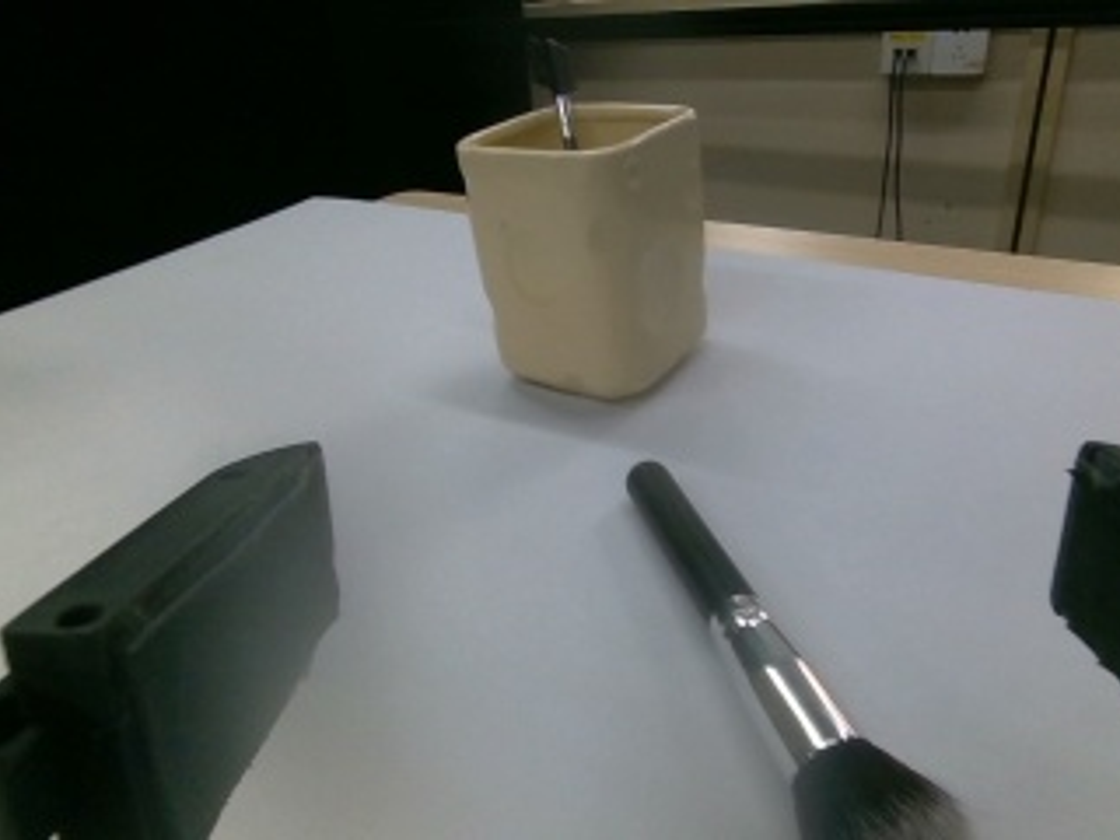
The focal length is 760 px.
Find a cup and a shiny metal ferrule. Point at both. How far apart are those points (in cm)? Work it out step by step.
Cup: at (586, 215), depth ≈ 28.0 cm
Shiny metal ferrule: at (803, 715), depth ≈ 17.3 cm
Offset in the image plane ≈ 15.3 cm
Depth offset = 28.0 - 17.3 = 10.7 cm
Straight-line distance = √(offset in the image plane² + depth offset²) = √(15.3² + 10.7²) = 18.7 cm
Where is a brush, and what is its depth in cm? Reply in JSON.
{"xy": [866, 799], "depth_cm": 14.6}
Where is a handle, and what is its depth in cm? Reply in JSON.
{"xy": [694, 551], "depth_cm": 22.7}
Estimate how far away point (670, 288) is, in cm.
31.9
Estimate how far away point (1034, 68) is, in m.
1.26
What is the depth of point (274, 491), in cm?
7.8
